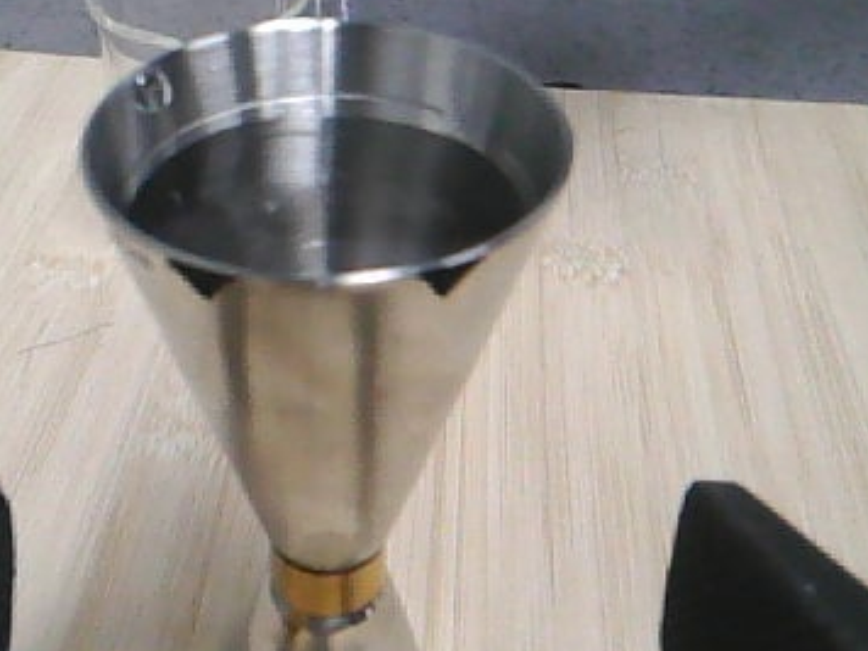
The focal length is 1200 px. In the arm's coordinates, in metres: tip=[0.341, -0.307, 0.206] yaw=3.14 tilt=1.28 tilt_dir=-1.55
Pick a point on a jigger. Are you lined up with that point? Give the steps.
Jigger: pixel (325, 193)
Where the gripper would land if it went straight down: below the picture
Gap right in the picture ≈ -0.002 m
Gap up in the picture ≈ 0.037 m
Picture right, in the arm's axes = (cos(yaw), sin(yaw)) = (cos(3.14), sin(3.14)) = (-1.000, 0.002)
Picture up, in the arm's axes = (-sin(yaw), cos(yaw)) = (-0.002, -1.000)
Move = gap right × picture right + gap up × picture up = -0.002 × (-1.000, 0.002) + 0.037 × (-0.002, -1.000) = (0.002, -0.037) m
New position = tip + move = (0.341, -0.307) + (0.002, -0.037) = (0.343, -0.344) m
Distance to move = √(0.002² + (-0.037)²) = 0.037 m
Lined up (within 0.02 m)? 0.037 ≥ 0.02, so no
